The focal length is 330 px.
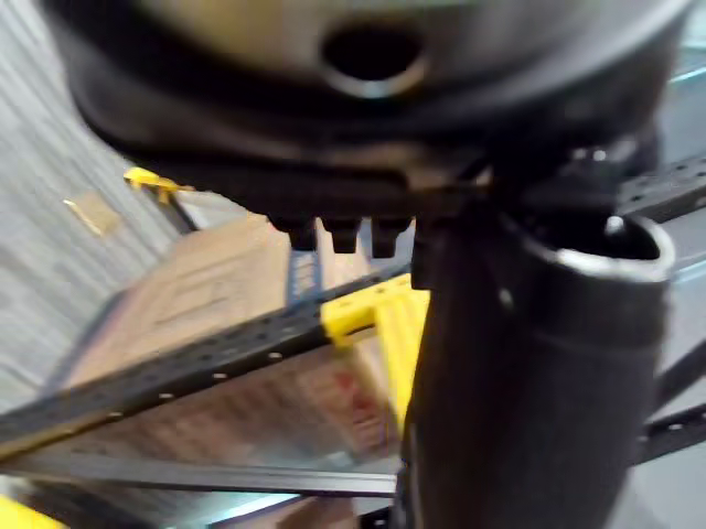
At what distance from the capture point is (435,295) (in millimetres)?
68

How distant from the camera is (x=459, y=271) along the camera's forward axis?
5.8 cm

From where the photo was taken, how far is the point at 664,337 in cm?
4.2

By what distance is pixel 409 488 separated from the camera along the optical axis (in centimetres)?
8.1

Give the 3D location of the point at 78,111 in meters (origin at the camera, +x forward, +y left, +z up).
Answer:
(0.050, 0.045, 0.026)

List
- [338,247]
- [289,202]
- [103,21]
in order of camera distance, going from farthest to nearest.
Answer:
1. [338,247]
2. [289,202]
3. [103,21]

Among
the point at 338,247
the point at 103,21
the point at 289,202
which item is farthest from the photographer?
the point at 338,247

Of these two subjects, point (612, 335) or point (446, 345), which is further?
point (446, 345)

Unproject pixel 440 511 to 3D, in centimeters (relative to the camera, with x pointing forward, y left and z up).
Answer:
(6.6, -1.5, -4.6)

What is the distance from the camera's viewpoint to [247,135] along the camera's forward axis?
4.8 cm

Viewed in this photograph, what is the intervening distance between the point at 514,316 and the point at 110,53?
0.210 feet

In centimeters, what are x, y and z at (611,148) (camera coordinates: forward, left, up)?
(4.7, -3.5, 1.9)

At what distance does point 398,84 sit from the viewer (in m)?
0.044

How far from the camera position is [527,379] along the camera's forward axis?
4.6 cm

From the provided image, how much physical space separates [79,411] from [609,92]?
1.671ft

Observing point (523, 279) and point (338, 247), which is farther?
point (338, 247)

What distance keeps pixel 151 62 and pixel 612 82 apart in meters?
0.060

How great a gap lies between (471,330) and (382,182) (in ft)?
0.094

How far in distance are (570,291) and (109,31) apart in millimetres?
66

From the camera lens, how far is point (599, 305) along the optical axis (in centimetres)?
4.1

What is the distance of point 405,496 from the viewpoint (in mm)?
85
